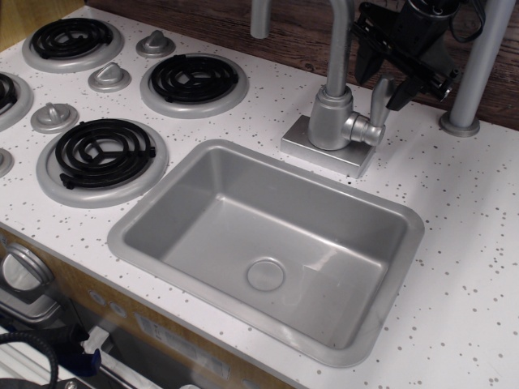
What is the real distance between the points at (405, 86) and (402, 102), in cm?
1.9
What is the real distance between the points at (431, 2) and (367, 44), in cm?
7.4
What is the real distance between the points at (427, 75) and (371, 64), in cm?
6.0
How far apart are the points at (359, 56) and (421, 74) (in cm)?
5.9
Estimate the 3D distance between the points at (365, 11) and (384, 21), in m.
0.018
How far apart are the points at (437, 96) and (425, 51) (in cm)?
3.9
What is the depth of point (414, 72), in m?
0.415
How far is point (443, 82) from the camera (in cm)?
40.4
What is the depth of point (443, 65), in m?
0.398
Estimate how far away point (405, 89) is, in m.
0.424
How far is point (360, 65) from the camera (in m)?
0.445
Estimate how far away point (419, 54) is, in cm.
40.0
